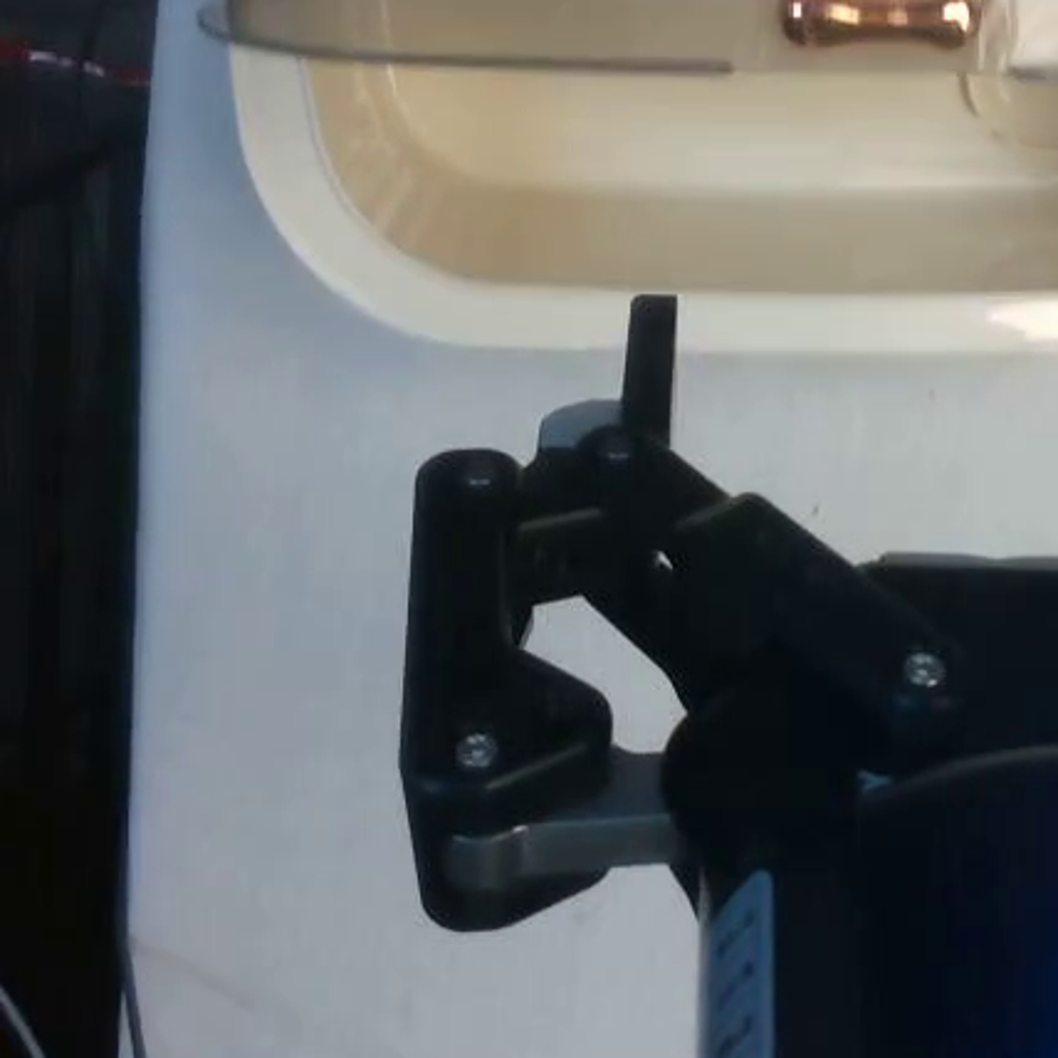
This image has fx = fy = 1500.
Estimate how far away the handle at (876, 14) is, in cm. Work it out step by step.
True size ~ 4.3 cm
Opposite edges: (782, 13), (977, 17)
Size in the image = sqrt((977 - 782)**2 + (17 - 13)**2) = 195 px
Depth = focal length * true size / size in the image = 1500 * 4.3 / 195 = 33.1 cm
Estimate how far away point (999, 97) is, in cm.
58.9
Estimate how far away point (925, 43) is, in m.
0.334
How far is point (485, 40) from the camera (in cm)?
33.4
